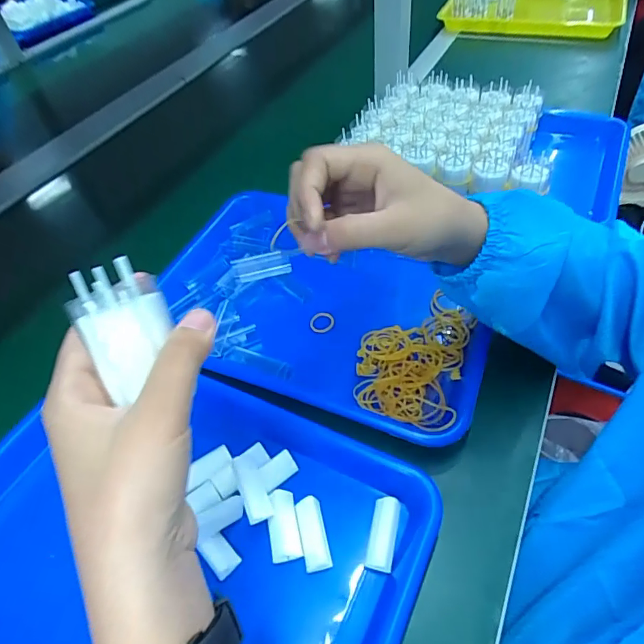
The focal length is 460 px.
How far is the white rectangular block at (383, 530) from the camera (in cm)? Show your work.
Edges: (389, 496), (377, 571)
Real size ≈ 5.3 cm
Size in pixels = √((389 - 377)² + (571 - 496)²) = 76 px
Depth = focal length × real size / size in pixels = 460 × 5.3 / 76 = 32.1 cm
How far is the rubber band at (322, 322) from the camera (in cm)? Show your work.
Edges: (309, 322), (334, 322)
Real size ≈ 2.5 cm
Size in pixels = 334 - 309 = 25 px
Depth = focal length × real size / size in pixels = 460 × 2.5 / 25 = 46.0 cm
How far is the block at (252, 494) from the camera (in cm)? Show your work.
Edges: (240, 456), (261, 522)
Real size ≈ 5.1 cm
Size in pixels = √((261 - 240)² + (522 - 456)²) = 69 px
Depth = focal length × real size / size in pixels = 460 × 5.1 / 69 = 34.0 cm
